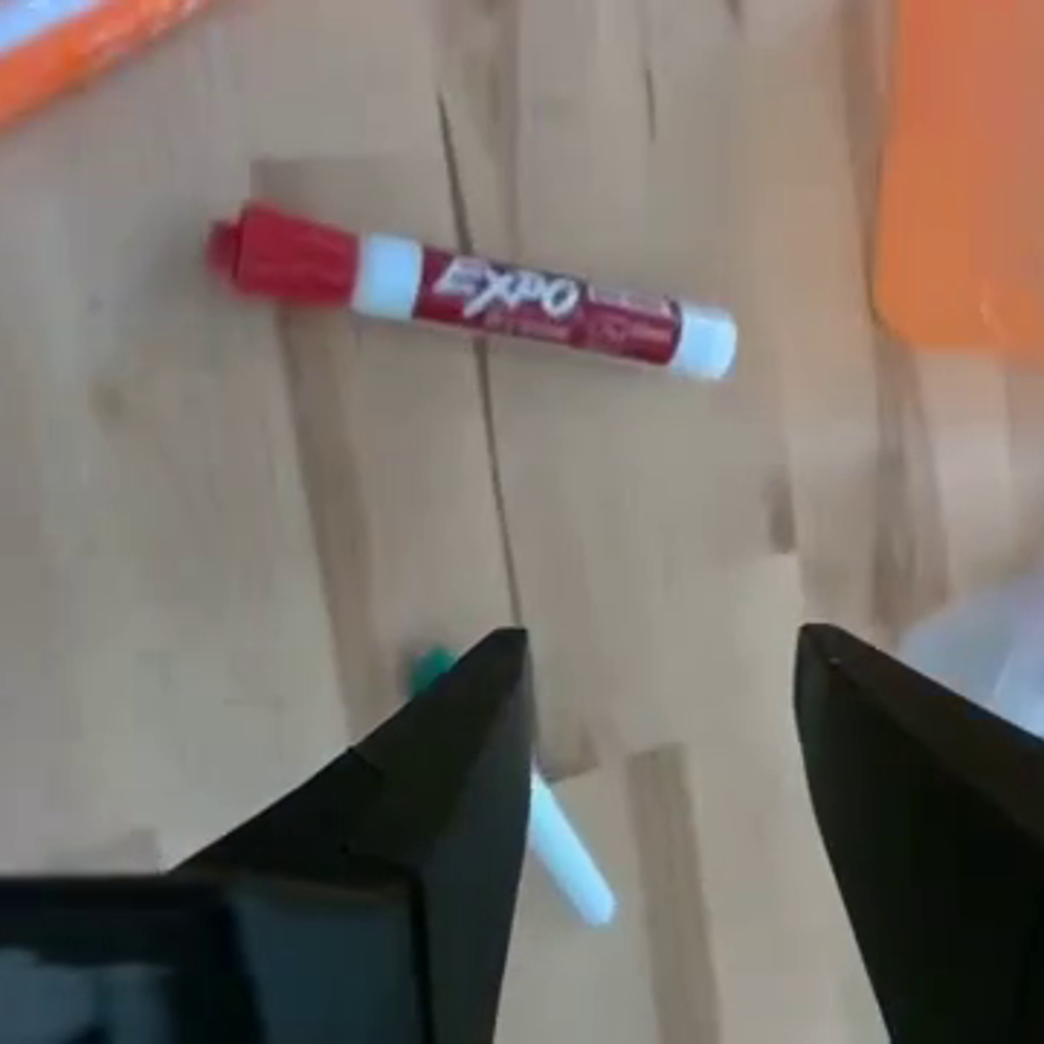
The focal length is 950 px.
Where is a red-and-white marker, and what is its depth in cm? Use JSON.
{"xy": [291, 259], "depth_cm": 18.7}
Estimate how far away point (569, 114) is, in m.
0.227
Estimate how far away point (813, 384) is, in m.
0.267
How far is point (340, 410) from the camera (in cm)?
20.9
